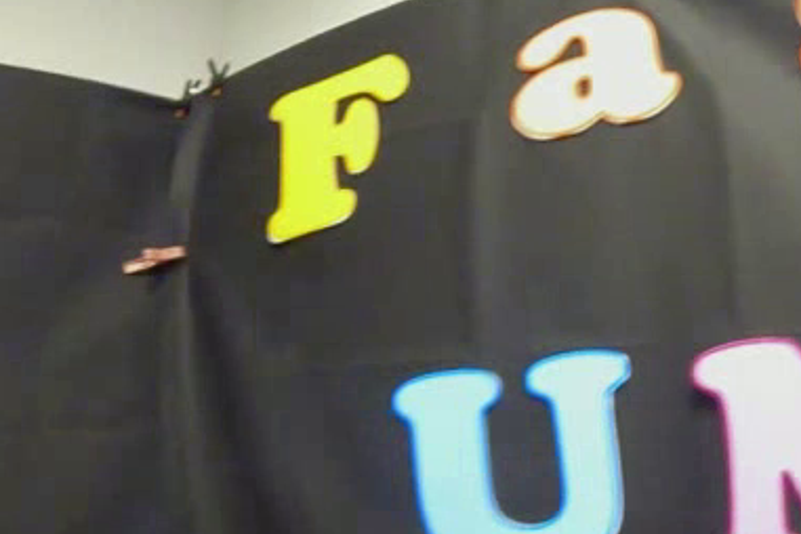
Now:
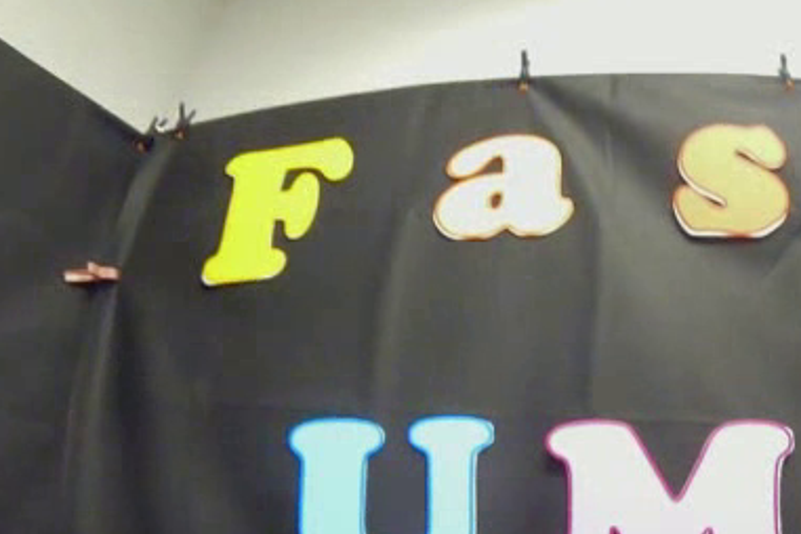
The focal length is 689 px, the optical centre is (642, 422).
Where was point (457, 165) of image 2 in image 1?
[529, 56]
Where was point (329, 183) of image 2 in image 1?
[386, 105]
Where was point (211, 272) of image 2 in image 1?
[276, 229]
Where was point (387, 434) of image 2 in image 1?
[503, 382]
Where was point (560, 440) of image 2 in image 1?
[708, 368]
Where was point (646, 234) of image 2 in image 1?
[776, 102]
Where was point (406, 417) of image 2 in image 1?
[522, 359]
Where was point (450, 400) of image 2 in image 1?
[571, 333]
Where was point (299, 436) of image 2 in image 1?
[404, 397]
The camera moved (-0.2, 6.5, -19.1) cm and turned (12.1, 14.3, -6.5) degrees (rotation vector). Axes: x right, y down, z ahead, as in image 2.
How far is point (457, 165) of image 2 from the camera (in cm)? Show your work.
Same point in image 1: (529, 56)
Lens distortion: too large to triangulate
Depth ≈ 110.1 cm
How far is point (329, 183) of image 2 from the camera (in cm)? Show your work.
Same point in image 1: (386, 105)
Lens distortion: too large to triangulate
Depth ≈ 108.9 cm
